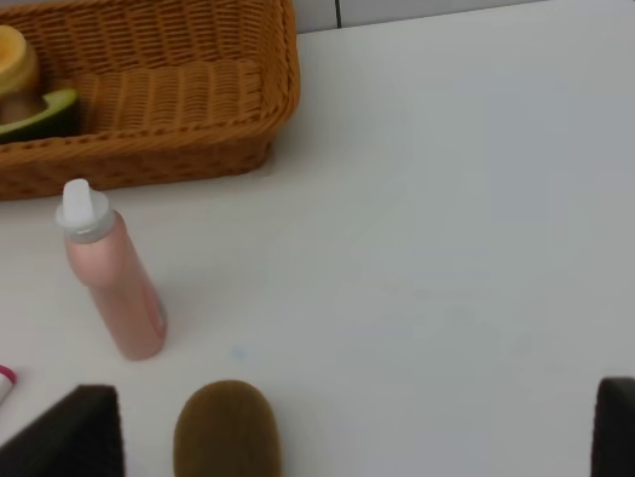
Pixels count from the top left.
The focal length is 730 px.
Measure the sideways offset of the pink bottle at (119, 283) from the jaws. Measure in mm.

118 millimeters to the left.

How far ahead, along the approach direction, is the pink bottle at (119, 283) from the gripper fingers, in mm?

~252 millimeters.

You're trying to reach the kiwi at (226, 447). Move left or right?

Left.

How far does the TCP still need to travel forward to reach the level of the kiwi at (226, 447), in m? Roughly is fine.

~0.20 meters.

